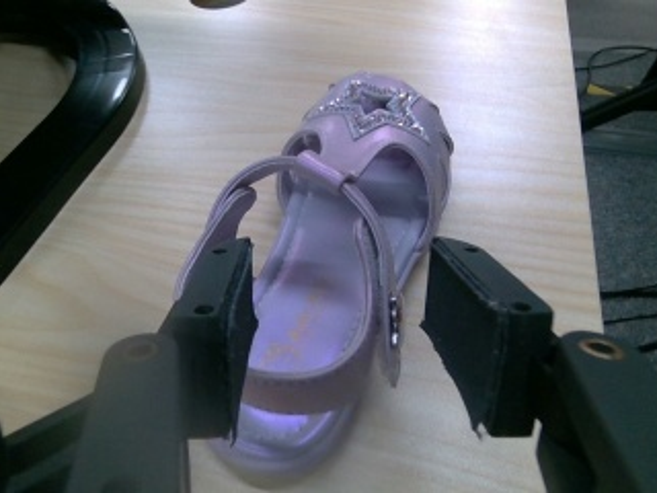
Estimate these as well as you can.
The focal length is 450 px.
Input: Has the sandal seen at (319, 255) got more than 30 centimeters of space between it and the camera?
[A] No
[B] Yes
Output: A
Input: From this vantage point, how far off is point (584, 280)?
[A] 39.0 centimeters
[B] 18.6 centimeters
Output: B
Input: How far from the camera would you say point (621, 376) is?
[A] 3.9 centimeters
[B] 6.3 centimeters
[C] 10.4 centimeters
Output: B
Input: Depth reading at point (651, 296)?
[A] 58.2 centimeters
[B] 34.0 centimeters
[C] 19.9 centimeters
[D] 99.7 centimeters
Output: D
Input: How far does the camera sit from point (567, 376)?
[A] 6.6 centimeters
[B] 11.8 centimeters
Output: A
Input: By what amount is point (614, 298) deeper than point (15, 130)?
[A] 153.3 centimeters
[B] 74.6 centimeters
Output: B
